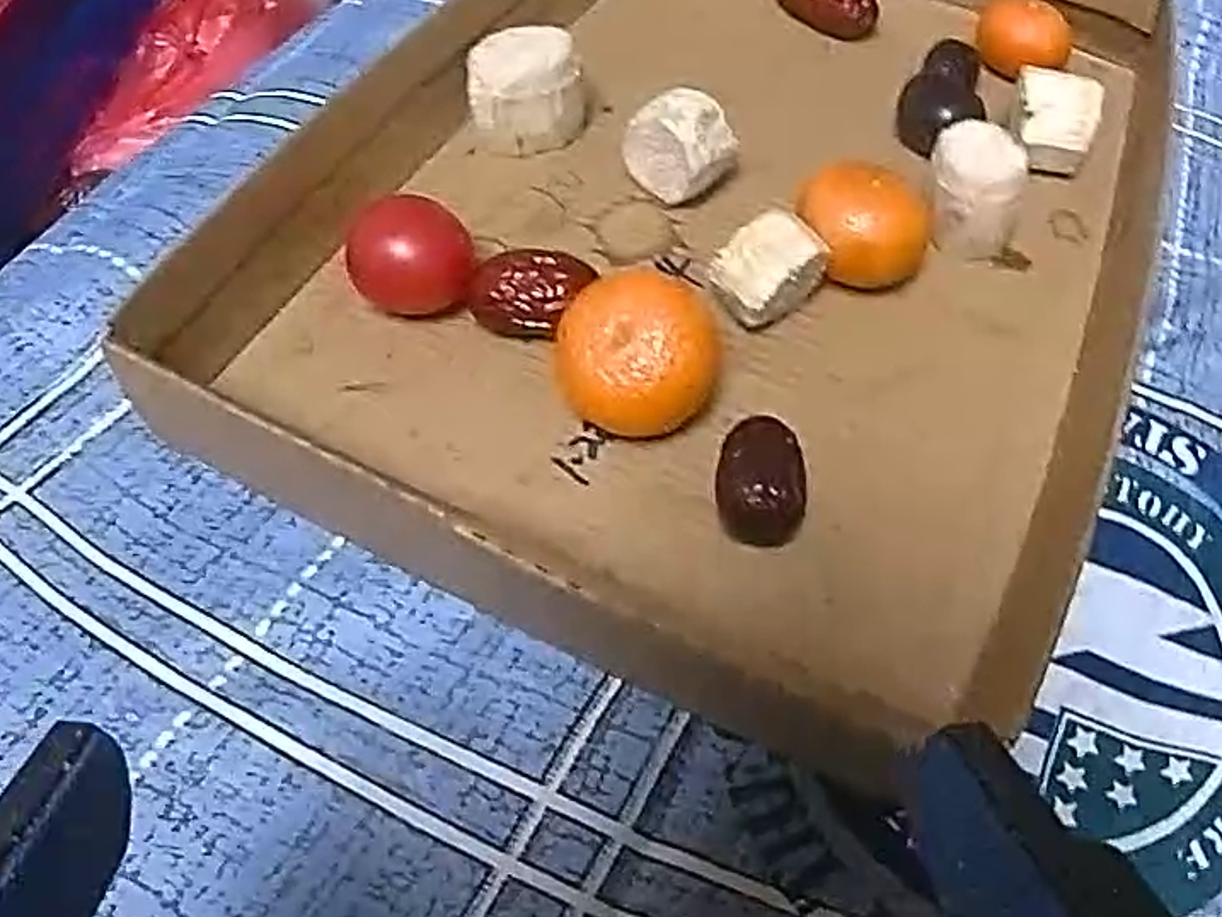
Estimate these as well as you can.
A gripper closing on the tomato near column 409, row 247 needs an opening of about 3 centimeters.
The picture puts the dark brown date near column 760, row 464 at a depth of 21 centimeters.
